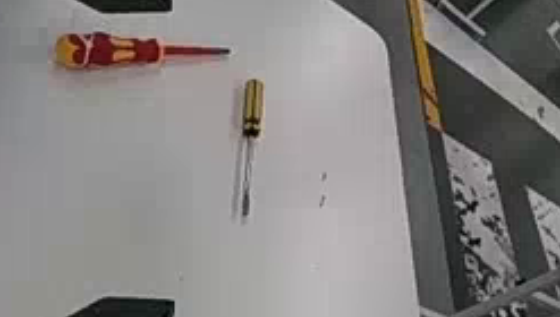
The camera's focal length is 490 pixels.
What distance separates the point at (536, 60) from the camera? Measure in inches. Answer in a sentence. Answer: The z-distance from the camera to the point at (536, 60) is 168.6 inches.
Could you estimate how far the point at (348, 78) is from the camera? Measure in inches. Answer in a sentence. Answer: Measured from the camera, the point at (348, 78) is 29.0 inches away.
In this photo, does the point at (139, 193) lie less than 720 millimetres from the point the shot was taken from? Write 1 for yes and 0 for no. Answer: 1
